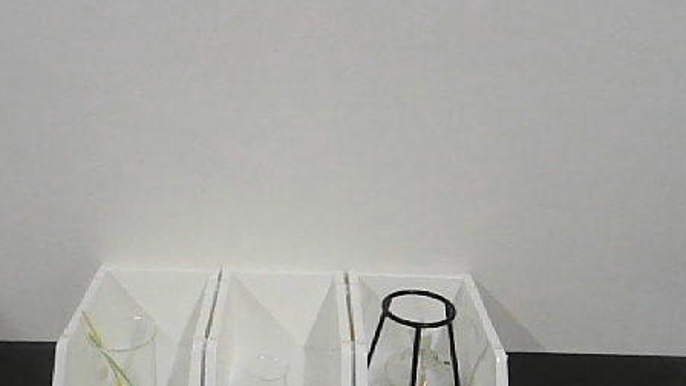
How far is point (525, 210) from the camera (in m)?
0.92
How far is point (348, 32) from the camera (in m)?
0.83
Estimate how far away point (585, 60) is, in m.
0.84
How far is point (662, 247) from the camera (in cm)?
92.2
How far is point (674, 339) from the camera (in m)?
0.97
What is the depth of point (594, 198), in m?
0.91
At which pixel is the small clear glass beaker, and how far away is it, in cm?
(267, 374), 92.6 cm
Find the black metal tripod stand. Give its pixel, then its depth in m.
(450, 307), 0.939 m
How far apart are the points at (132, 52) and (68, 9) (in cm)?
8.3
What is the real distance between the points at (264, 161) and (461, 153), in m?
0.23
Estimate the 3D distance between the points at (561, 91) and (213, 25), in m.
0.40
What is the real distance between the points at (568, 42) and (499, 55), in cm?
7.5
